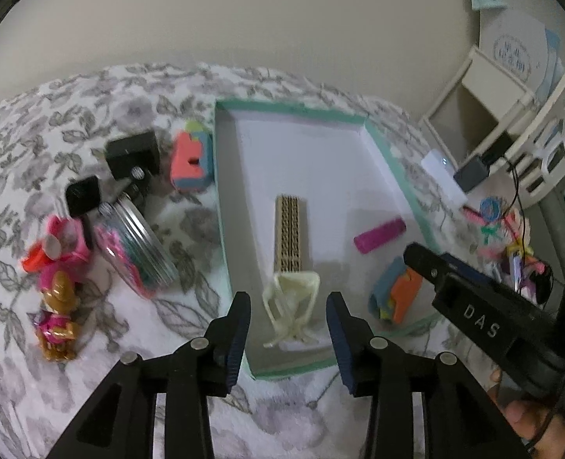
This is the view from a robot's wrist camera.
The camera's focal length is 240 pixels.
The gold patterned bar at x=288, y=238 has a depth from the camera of 20.5 cm.
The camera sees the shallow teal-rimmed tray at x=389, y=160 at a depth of 30.3 cm.
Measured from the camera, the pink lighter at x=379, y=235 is 24.5 cm away.
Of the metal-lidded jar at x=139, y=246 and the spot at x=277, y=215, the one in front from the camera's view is the metal-lidded jar at x=139, y=246.
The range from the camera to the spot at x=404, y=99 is 49.2 cm.
